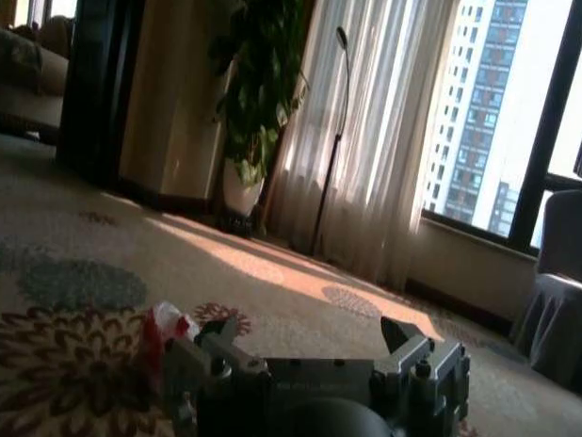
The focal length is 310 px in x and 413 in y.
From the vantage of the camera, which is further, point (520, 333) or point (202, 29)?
point (202, 29)

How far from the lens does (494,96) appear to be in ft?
7.908

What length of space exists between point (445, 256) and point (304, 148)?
1388 mm

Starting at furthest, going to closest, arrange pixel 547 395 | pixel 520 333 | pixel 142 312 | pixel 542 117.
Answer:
pixel 542 117, pixel 520 333, pixel 547 395, pixel 142 312

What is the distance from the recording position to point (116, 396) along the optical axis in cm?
64.5

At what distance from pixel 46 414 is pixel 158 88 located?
2071 mm

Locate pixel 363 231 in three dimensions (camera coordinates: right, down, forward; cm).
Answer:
(60.0, 7.8, 254.4)

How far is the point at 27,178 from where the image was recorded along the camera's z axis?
1910 millimetres

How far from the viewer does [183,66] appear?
7.268 ft

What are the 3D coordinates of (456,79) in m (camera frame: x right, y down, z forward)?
(1.369, -0.864, 2.511)

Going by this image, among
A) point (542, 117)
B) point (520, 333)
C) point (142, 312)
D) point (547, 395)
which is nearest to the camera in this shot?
point (142, 312)

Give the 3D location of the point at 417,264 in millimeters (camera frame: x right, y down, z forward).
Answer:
(1035, 279, 2478)

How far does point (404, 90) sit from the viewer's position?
2.479 metres

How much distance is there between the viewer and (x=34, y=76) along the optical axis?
2.934 meters

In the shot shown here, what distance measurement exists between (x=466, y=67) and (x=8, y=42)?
401.3cm

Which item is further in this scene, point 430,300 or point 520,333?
point 430,300

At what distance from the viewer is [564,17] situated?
2260mm

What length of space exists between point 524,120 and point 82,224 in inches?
118.06

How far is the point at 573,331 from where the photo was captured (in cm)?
161.9

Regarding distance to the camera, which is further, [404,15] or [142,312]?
[404,15]

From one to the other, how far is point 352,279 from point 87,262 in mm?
1661

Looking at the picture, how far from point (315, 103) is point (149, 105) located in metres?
1.398

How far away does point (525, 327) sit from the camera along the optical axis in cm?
194.1
